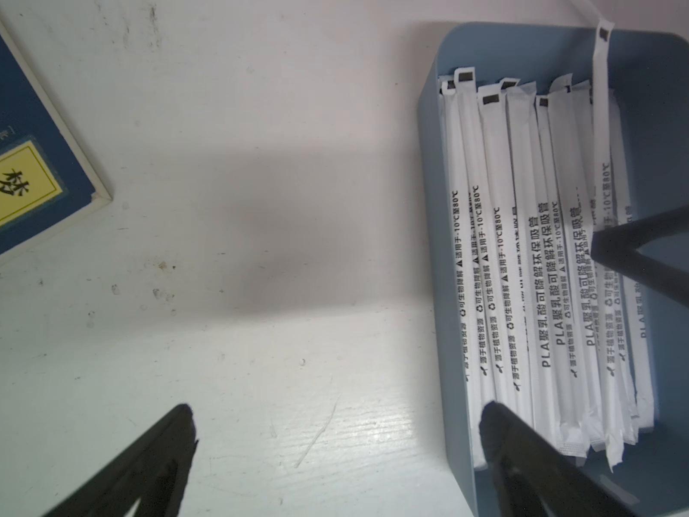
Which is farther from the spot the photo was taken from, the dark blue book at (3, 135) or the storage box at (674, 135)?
The storage box

